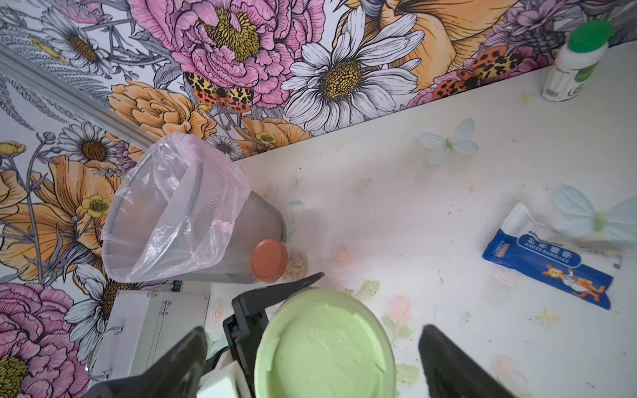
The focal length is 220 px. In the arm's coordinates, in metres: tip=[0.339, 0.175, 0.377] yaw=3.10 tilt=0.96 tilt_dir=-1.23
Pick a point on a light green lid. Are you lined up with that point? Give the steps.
Light green lid: pixel (327, 348)
Spot straight below the gripper: (348, 328)
Gap right in the picture ≈ -0.013 m
Gap up in the picture ≈ -0.010 m
Picture right, in the arm's axes = (cos(yaw), sin(yaw)) = (cos(3.10), sin(3.10)) = (-0.999, 0.042)
Picture up, in the arm's axes = (-sin(yaw), cos(yaw)) = (-0.042, -0.999)
Move = gap right · picture right + gap up · picture up = -0.013 · (-0.999, 0.042) + (-0.010) · (-0.042, -0.999) = (0.013, 0.009) m
Goal = tip + move = (0.339, 0.175) + (0.013, 0.009) = (0.352, 0.184) m
Length of the move = √(0.013² + 0.009²) = 0.016 m
Lined up (within 0.02 m)? 0.016 < 0.02, so yes
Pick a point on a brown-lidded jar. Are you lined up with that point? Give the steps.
Brown-lidded jar: pixel (268, 260)
Spot straight below the gripper: (348, 328)
Gap right in the picture ≈ -0.239 m
Gap up in the picture ≈ 0.093 m
Picture right, in the arm's axes = (cos(yaw), sin(yaw)) = (cos(3.10), sin(3.10)) = (-0.999, 0.042)
Picture up, in the arm's axes = (-sin(yaw), cos(yaw)) = (-0.042, -0.999)
Move = gap right · picture right + gap up · picture up = -0.239 · (-0.999, 0.042) + 0.093 · (-0.042, -0.999) = (0.235, -0.103) m
Goal = tip + move = (0.339, 0.175) + (0.235, -0.103) = (0.574, 0.072) m
Length of the move = √(0.235² + (-0.103)²) = 0.257 m
Lined up (within 0.02 m)? 0.257 ≥ 0.02, so no
